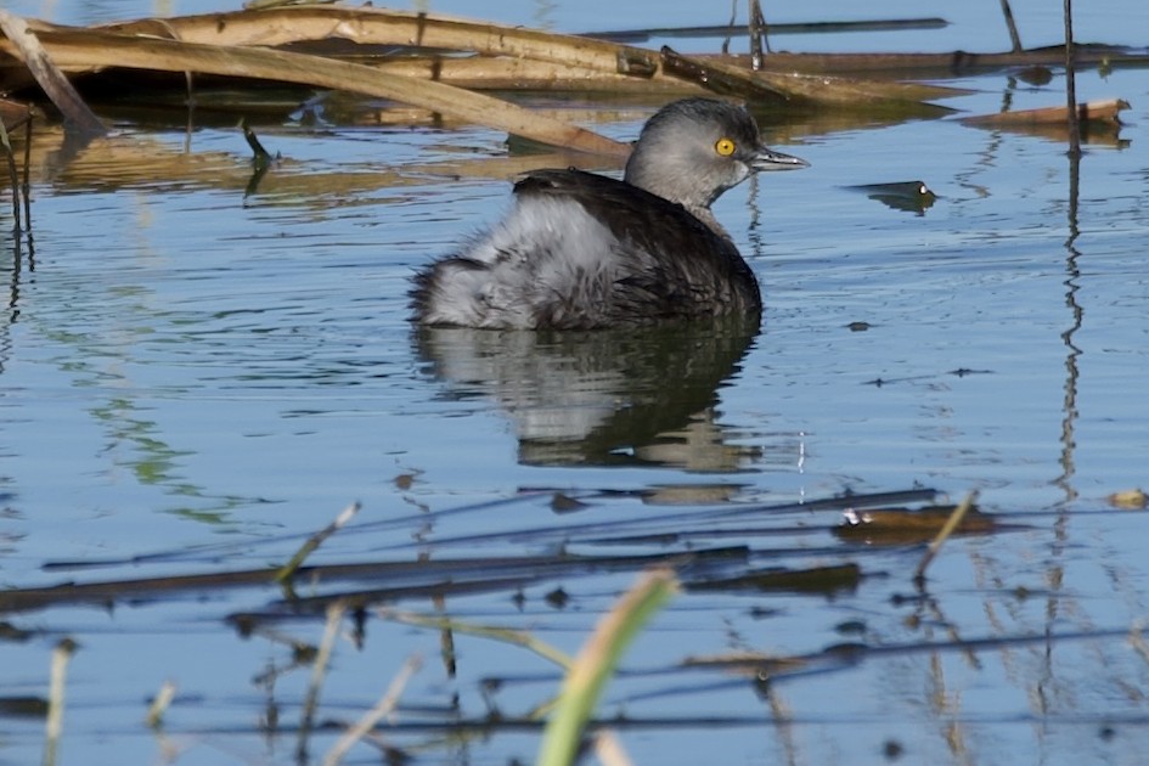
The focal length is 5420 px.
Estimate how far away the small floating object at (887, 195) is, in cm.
1463.3
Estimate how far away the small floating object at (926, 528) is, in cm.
893.0
